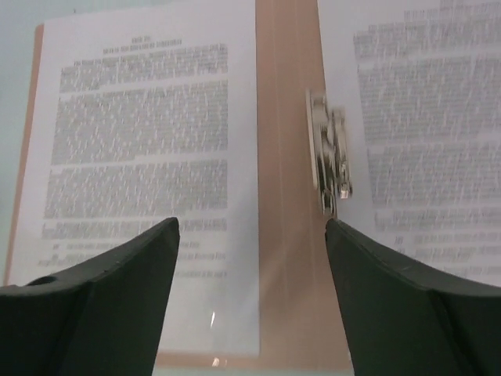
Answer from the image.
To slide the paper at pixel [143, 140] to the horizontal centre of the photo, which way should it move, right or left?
right
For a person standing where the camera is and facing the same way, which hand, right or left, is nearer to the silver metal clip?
right
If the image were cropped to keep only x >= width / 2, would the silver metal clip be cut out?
no
